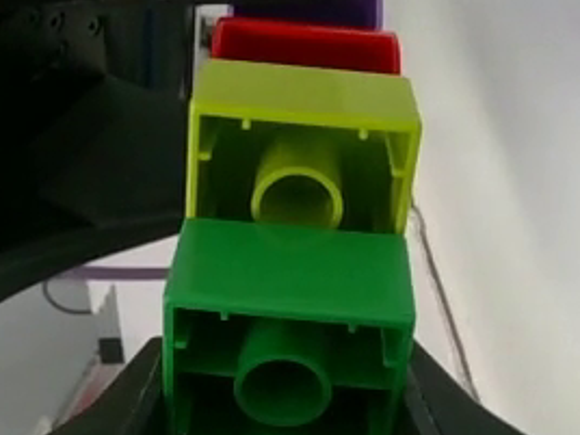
> Image-space vertical direction needed to move the green square plastic brick seen at column 288, row 319 onto the yellow-green brick seen at column 304, row 146: up or down?
up
> Do you think the yellow-green brick seen at column 304, row 146 is too wide for the gripper fingers if they open to 2 cm? Write 1 for yes and 0 for no.
1
